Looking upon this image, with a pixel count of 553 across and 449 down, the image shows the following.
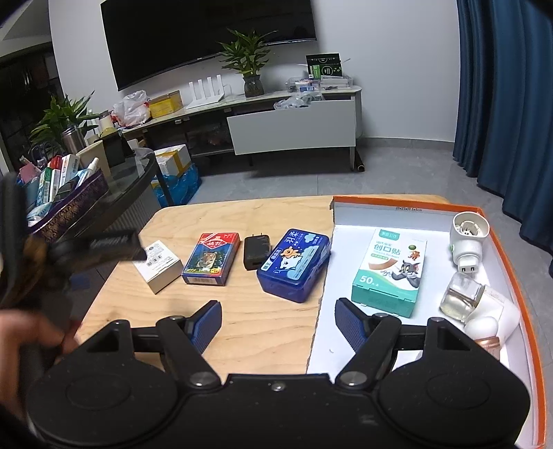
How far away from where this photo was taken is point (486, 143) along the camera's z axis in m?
0.947

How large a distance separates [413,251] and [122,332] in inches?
11.30

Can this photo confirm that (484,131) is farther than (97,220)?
Yes

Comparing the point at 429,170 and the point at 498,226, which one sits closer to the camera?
the point at 498,226

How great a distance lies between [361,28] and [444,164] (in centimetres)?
97.1

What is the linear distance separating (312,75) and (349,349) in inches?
58.10

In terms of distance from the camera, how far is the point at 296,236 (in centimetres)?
32.4

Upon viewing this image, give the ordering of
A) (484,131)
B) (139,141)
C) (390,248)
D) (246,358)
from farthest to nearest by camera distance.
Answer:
(139,141) > (484,131) > (390,248) > (246,358)

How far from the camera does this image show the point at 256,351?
245 millimetres

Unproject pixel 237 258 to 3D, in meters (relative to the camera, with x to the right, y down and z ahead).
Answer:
(-0.057, 0.022, 0.356)

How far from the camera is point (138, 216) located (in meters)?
0.605

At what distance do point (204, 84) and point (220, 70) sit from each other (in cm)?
13.8

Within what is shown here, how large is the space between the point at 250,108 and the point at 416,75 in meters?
1.047

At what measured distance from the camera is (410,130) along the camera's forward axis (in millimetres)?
1429

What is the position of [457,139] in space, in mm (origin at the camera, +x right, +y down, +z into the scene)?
(1128, -651, 1237)

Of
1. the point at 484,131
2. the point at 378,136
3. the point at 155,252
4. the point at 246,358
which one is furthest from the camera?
the point at 378,136

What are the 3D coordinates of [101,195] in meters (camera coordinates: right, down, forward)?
(-0.405, -0.110, 0.483)

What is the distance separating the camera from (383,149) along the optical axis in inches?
59.76

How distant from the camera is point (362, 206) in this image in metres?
0.345

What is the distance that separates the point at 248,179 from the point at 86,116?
93.9cm

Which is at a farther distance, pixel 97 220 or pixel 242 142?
pixel 242 142

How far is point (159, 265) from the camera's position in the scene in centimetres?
32.8

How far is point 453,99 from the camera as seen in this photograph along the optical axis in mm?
1181
